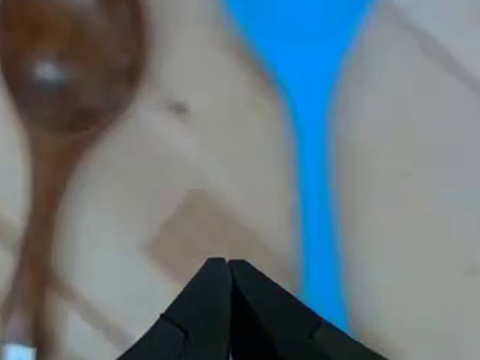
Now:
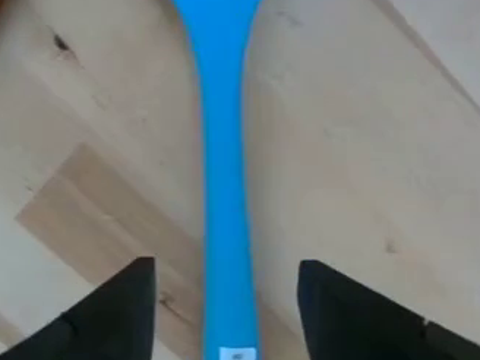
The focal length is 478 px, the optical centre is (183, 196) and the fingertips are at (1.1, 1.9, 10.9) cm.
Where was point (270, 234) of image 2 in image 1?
[359, 260]
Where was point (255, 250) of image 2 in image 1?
[346, 274]
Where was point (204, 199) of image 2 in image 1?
[300, 231]
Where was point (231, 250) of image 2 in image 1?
[325, 273]
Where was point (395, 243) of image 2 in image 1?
[479, 267]
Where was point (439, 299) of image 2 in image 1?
out of view
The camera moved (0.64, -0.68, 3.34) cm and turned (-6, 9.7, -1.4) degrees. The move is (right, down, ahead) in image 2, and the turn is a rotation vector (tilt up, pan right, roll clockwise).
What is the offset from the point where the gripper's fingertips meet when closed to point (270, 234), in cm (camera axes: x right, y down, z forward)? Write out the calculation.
Match in image 1: (359, 260)
Lens distortion: small
Without the rotation = (359, 260) rotated by (6, -9.7, 1.4) degrees = (270, 211)
Disparity in y = 211 − 234 = -23 px
Pixels from centre = 211 − 196 = 15 px
Depth = (focal length × move down − pixels from centre × move ahead) ÷ disparity = (478 × (-0.68) − 15 × 3.34) ÷ (-23) = (-325.04 − 50.1) ÷ (-23) = -375.14 ÷ (-23) = 16.3 cm
Right of the camera = (x − centre x) × depth ÷ focal length = (270 − 183) × 16.3 ÷ 478 = 3.0 cm
Down from the camera = (y − centre y) × depth ÷ focal length = (234 − 196) × 16.3 ÷ 478 = 1.3 cm
From the fingertips = (right, down, depth) − fingertips = (3.0, 1.3, 16.3) − (1.1, 1.9, 10.9) = (1.9, -0.6, 5.4) cm
Would closing now pinch that exact spot? no
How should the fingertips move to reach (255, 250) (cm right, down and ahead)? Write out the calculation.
Match in image 1: (346, 274)
Lens distortion: small
Without the rotation = (346, 274) rotated by (6, -9.7, 1.4) degrees = (257, 224)
Disparity in y = 224 − 250 = -26 px
Pixels from centre = 224 − 196 = 28 px
Depth = (focal length × move down − pixels from centre × move ahead) ÷ disparity = (478 × (-0.68) − 28 × 3.34) ÷ (-26) = (-325.04 − 93.52) ÷ (-26) = -418.56 ÷ (-26) = 16.1 cm
Right of the camera = (x − centre x) × depth ÷ focal length = (255 − 183) × 16.1 ÷ 478 = 2.4 cm
Down from the camera = (y − centre y) × depth ÷ focal length = (250 − 196) × 16.1 ÷ 478 = 1.8 cm
From the fingertips = (right, down, depth) − fingertips = (2.4, 1.8, 16.1) − (1.1, 1.9, 10.9) = (1.3, -0.1, 5.2) cm
Would closing now pinch that exact spot? no
